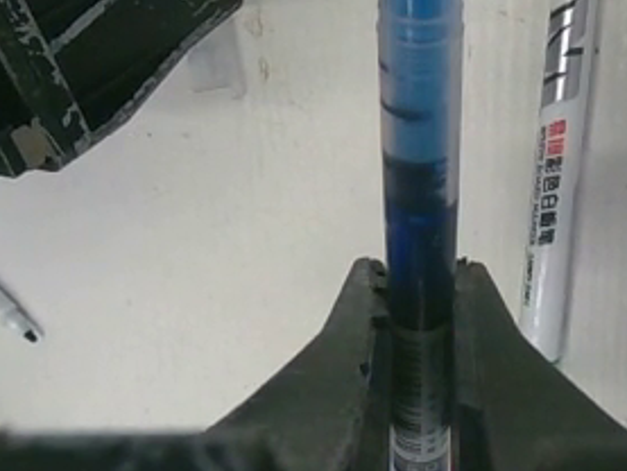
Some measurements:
Say whether point 444,352 is located less than 200 millimeters from the camera that shot this. (yes/no)
yes

For this image, determine the depth of point 623,103. Give it in mm. Tell me briefly.
188 millimeters or so.

400 millimeters — is point 567,66 closer than that to the camera? (yes/no)
yes

How much further from the lens than point 546,277 is point 30,324? Give it in mm. Answer in a sentence.
The gap is 164 millimeters.

